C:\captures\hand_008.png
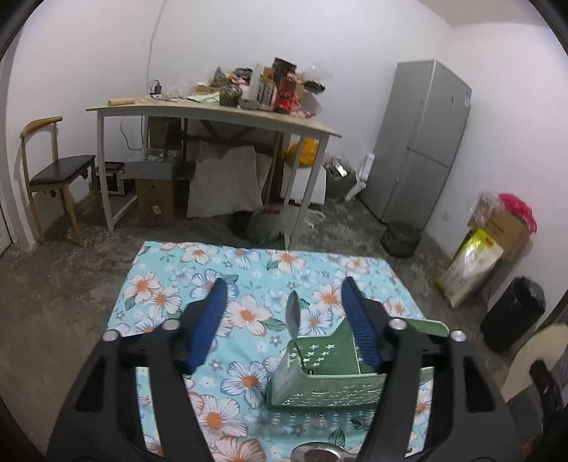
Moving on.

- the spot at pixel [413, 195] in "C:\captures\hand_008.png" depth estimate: 178 centimeters
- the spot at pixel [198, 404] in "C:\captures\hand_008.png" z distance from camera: 17 centimeters
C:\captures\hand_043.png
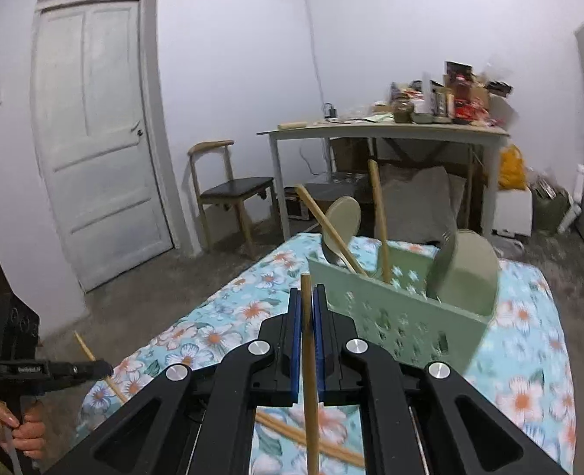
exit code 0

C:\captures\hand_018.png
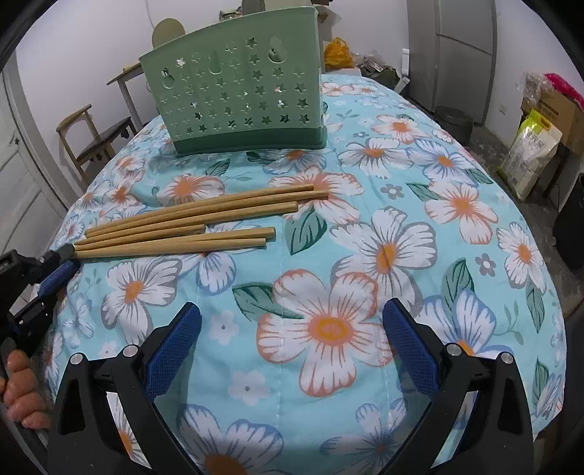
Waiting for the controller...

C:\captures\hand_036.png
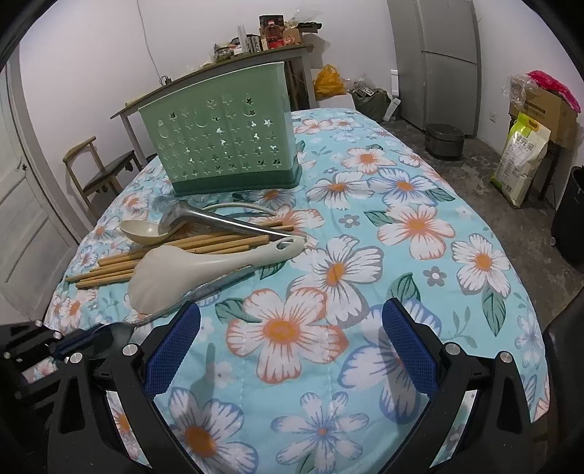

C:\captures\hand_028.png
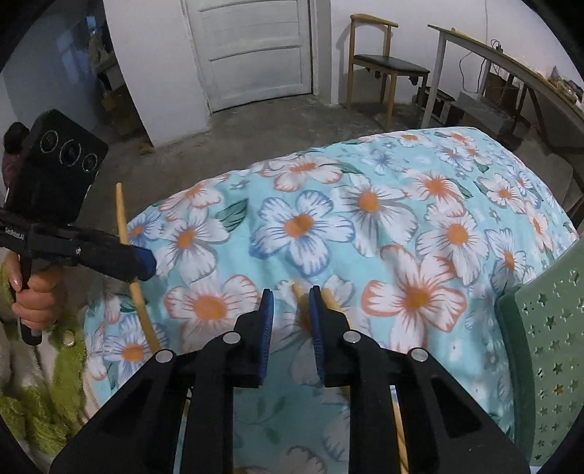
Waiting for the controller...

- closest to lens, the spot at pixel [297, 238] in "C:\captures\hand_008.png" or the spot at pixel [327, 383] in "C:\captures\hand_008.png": the spot at pixel [327, 383] in "C:\captures\hand_008.png"
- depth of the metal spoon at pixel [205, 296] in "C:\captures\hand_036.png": 16 centimeters
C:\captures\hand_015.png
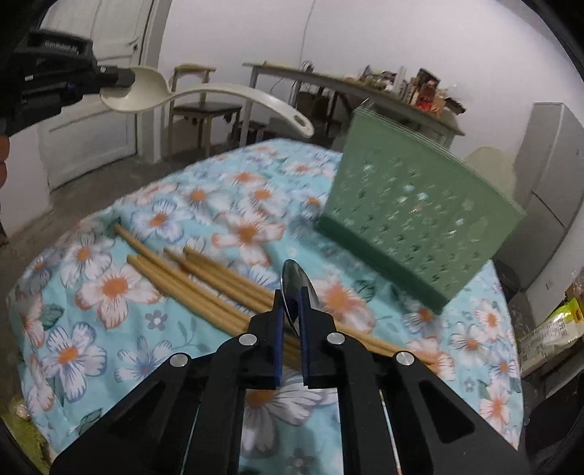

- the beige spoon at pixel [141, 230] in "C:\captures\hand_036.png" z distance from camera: 20 centimeters
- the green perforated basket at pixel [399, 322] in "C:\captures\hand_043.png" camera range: 21 centimeters
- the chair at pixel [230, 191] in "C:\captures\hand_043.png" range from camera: 148 centimeters
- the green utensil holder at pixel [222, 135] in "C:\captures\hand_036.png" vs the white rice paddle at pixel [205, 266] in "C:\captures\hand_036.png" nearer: the white rice paddle
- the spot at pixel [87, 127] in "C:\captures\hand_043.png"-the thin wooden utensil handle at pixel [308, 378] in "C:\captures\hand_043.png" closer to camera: the thin wooden utensil handle at pixel [308, 378] in "C:\captures\hand_043.png"
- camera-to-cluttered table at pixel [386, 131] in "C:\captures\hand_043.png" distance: 95 centimeters
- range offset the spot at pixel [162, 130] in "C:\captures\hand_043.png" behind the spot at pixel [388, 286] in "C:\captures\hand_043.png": 122 centimeters
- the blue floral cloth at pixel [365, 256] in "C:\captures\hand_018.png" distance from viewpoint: 12 centimeters
